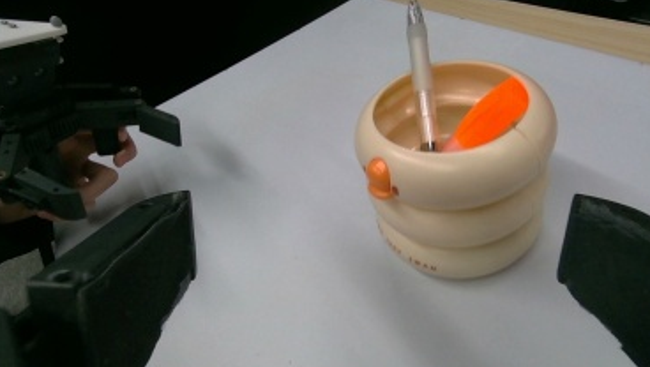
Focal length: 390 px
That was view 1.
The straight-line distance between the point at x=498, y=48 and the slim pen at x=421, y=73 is 0.228 m.
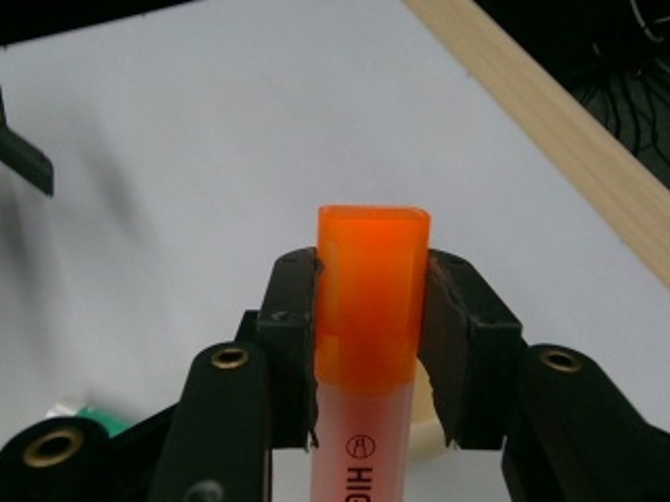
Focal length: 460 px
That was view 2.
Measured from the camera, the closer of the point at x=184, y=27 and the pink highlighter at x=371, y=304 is the pink highlighter at x=371, y=304.
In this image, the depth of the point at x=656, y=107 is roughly 1.438 m.
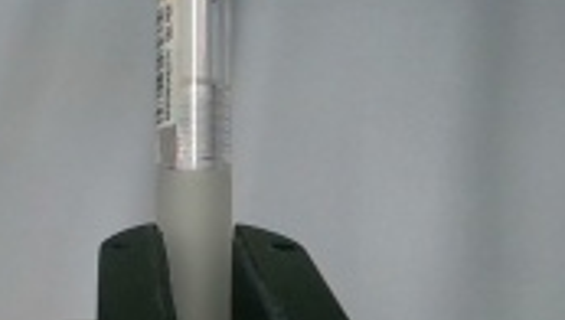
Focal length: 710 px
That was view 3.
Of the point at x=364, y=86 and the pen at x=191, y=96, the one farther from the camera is the point at x=364, y=86.
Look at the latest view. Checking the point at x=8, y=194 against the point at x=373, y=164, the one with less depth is the point at x=373, y=164.
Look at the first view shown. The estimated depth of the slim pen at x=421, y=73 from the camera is 0.216 m.
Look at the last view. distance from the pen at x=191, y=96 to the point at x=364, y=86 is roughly 0.126 m
